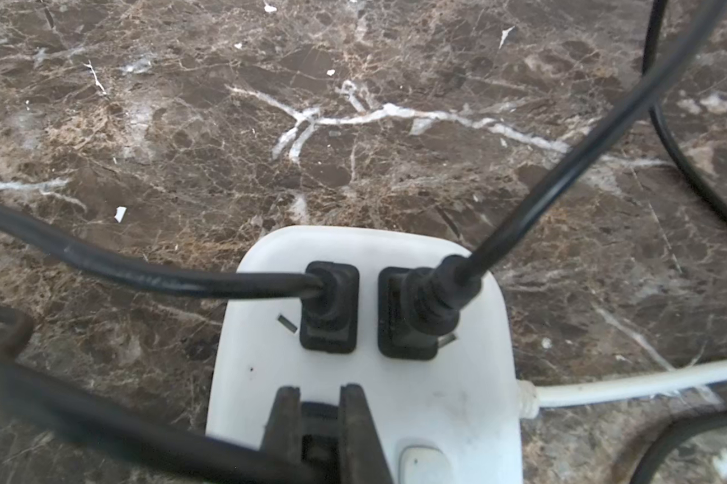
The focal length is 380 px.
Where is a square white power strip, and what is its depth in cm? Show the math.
Position in the image: (444, 408)
Edges: (216, 361), (518, 394)
Apparent size = √((518 - 216)² + (394 - 361)²) = 304 px
Physical size ≈ 10.0 cm
Distance from the camera = focal length × physical size / apparent size = 380 × 10.0 / 304 = 12.5 cm
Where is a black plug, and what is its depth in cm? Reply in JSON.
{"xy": [426, 296], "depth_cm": 10.2}
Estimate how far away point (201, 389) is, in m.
0.148
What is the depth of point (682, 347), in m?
0.152
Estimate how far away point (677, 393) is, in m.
0.146
